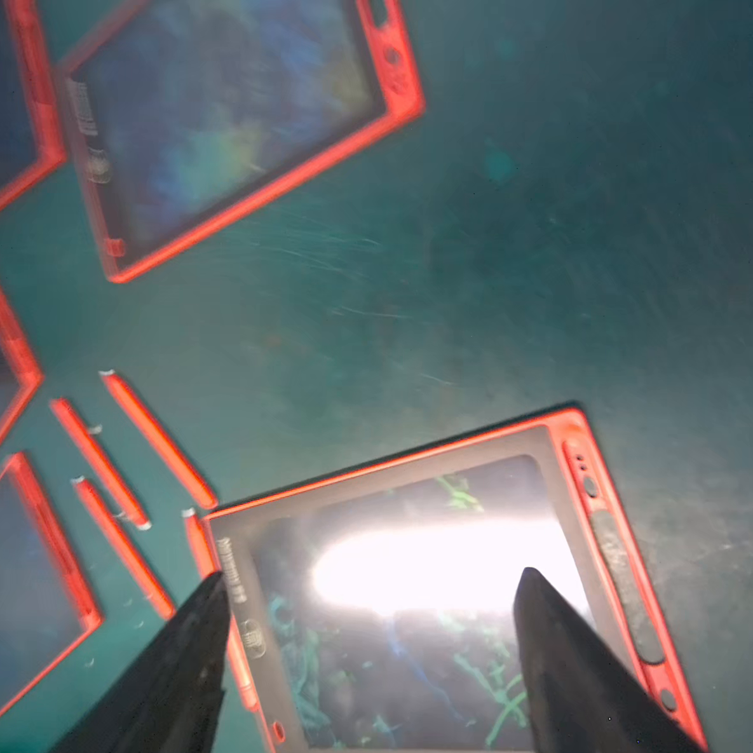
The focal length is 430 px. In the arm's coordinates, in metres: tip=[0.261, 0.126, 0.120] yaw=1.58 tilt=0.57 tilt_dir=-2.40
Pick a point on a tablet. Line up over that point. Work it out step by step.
Tablet: pixel (224, 96)
Going straight down, the gripper lands at: (463, 462)
Error right in the picture ≈ -0.135 m
Error up in the picture ≈ 0.181 m
Picture right, in the arm's axes = (cos(yaw), sin(yaw)) = (cos(1.58), sin(1.58)) = (-0.009, 1.000)
Picture up, in the arm's axes = (-sin(yaw), cos(yaw)) = (-1.000, -0.009)
Move = error right * picture right + error up * picture up = -0.135 * (-0.009, 1.000) + 0.181 * (-1.000, -0.009) = (-0.180, -0.137) m
Target = tip + move = (0.261, 0.126) + (-0.180, -0.137) = (0.081, -0.011) m
Distance to move = sqrt((-0.180)^2 + (-0.137)^2) = 0.226 m
Lined up to begin with (within 0.02 m)? 0.226 >= 0.02, so no
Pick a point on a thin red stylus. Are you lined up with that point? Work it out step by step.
Thin red stylus: pixel (122, 393)
Going straight down, the gripper lands at: (463, 462)
Error right in the picture ≈ -0.227 m
Error up in the picture ≈ 0.019 m
Picture right, in the arm's axes = (cos(yaw), sin(yaw)) = (cos(1.58), sin(1.58)) = (-0.009, 1.000)
Picture up, in the arm's axes = (-sin(yaw), cos(yaw)) = (-1.000, -0.009)
Move = error right * picture right + error up * picture up = -0.227 * (-0.009, 1.000) + 0.019 * (-1.000, -0.009) = (-0.017, -0.227) m
Target = tip + move = (0.261, 0.126) + (-0.017, -0.227) = (0.244, -0.101) m
Distance to move = sqrt((-0.017)^2 + (-0.227)^2) = 0.228 m
Lined up (within 0.02 m)? 0.228 >= 0.02, so no
